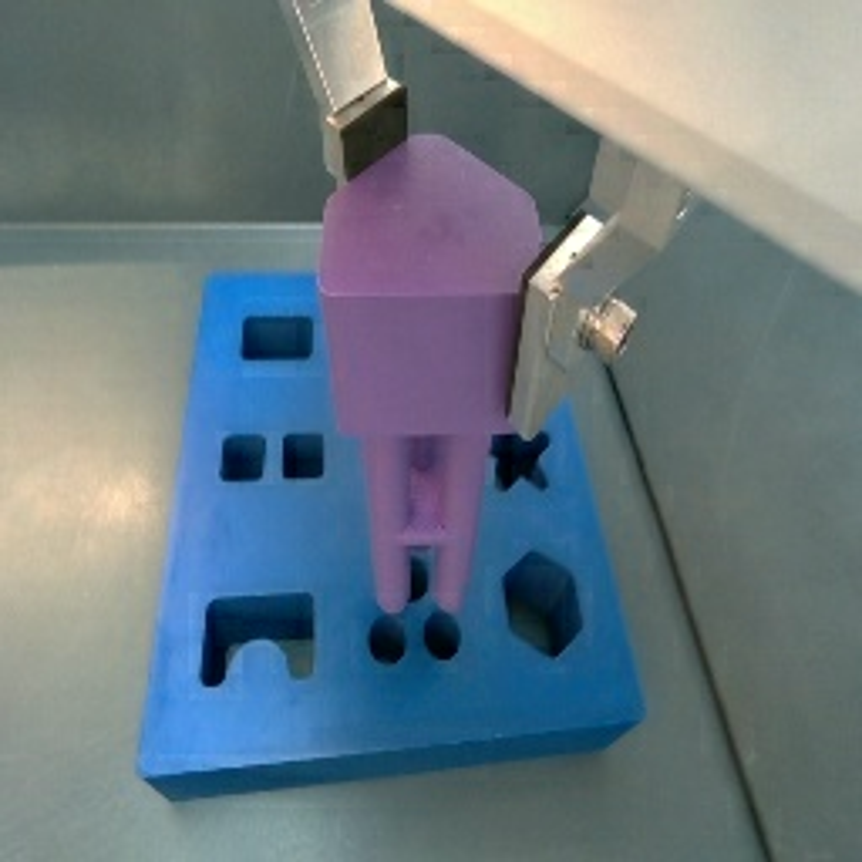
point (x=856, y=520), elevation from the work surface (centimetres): 8.5
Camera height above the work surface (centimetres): 29.7
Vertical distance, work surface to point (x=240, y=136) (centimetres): 5.7
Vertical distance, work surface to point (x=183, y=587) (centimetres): 5.0
